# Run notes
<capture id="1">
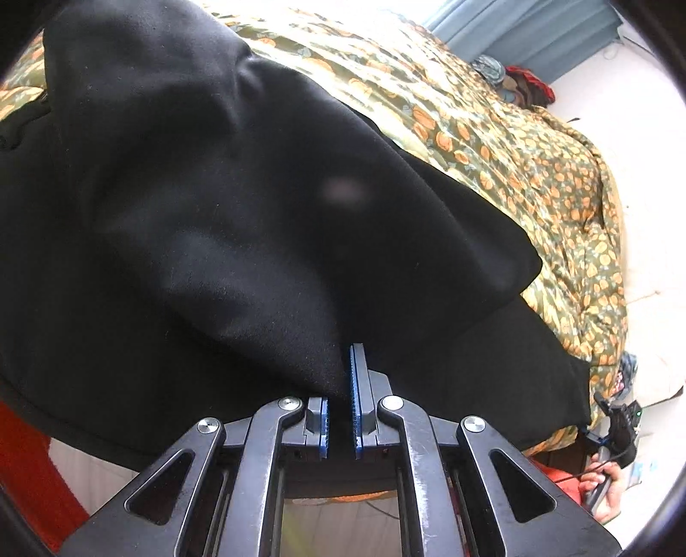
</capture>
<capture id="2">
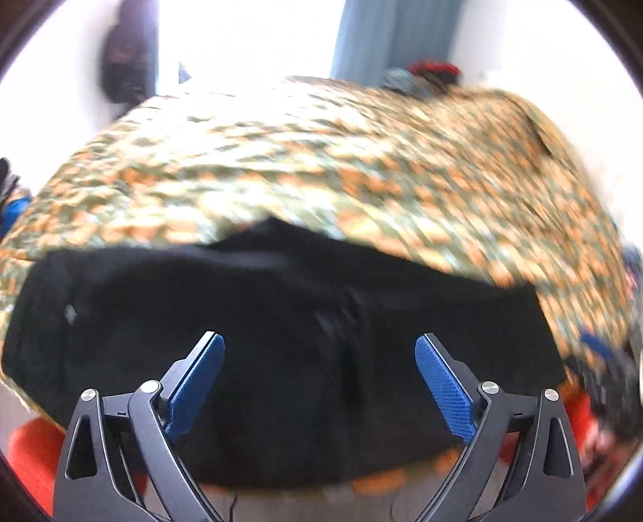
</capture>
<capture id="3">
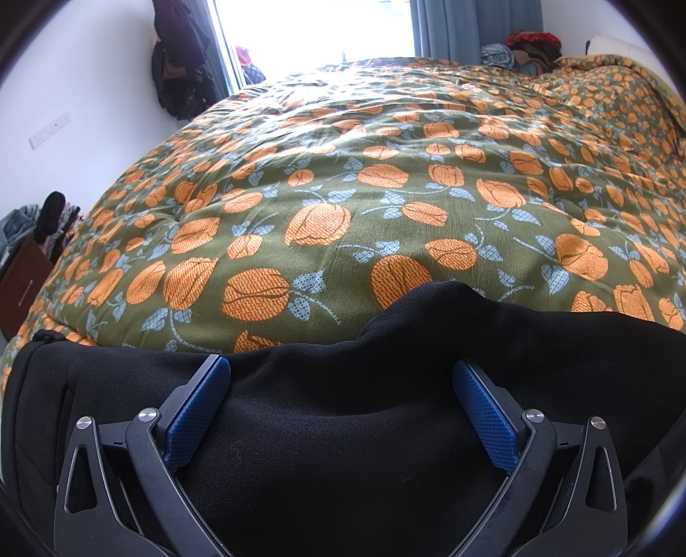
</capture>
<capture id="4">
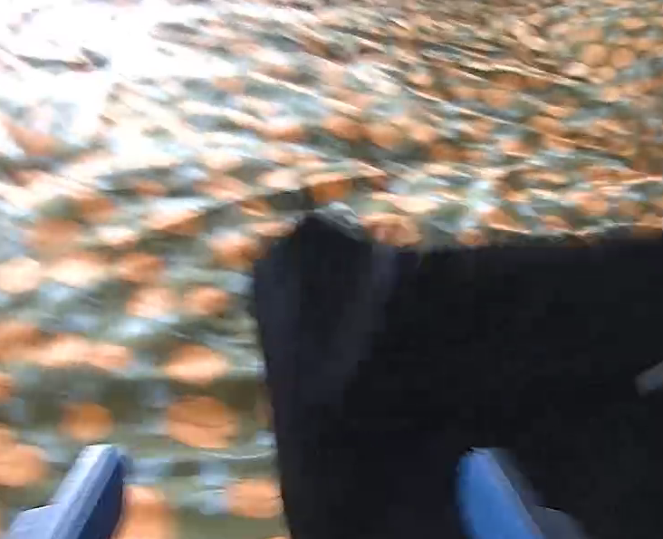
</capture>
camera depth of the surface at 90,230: 504 mm.
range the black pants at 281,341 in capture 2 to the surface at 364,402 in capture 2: 80 mm.
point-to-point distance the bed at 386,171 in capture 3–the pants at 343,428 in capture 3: 206 mm.
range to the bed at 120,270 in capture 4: 457 mm.
